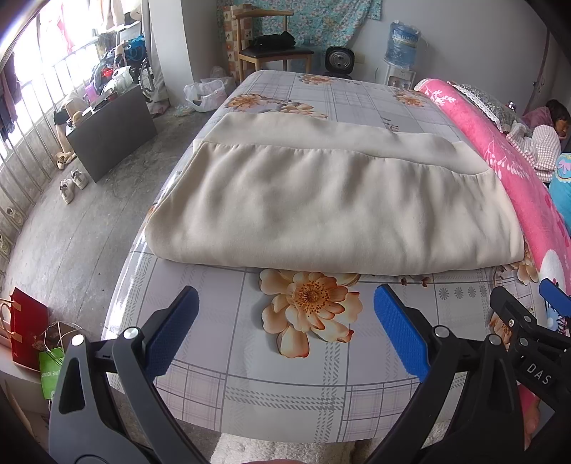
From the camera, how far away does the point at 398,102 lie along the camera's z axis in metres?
0.456

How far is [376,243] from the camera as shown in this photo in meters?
0.189

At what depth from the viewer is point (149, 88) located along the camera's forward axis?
54.28 inches

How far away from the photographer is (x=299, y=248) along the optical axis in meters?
0.193

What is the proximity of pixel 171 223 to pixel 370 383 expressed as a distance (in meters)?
0.240

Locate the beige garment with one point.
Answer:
(331, 211)

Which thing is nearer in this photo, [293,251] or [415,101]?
[293,251]

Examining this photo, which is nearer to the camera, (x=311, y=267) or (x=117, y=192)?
(x=311, y=267)

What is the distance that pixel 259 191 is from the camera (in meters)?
0.224

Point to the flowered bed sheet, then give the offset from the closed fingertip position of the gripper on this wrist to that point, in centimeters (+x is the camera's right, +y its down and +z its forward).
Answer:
(285, 375), offset (-0.1, 8.5, 1.8)

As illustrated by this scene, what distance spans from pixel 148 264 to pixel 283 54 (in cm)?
135.9

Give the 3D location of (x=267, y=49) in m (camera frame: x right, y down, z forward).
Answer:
(-0.123, -1.129, 1.044)

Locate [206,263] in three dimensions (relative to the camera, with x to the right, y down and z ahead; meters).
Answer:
(-0.075, 0.033, 0.191)

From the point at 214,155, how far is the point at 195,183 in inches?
1.84

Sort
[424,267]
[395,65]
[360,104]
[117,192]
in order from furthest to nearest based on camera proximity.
[395,65] > [117,192] > [360,104] > [424,267]

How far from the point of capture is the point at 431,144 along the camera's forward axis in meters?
0.273

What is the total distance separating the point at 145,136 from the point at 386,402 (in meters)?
1.624

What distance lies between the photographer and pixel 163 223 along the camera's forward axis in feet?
0.652

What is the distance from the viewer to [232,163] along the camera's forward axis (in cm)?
23.9
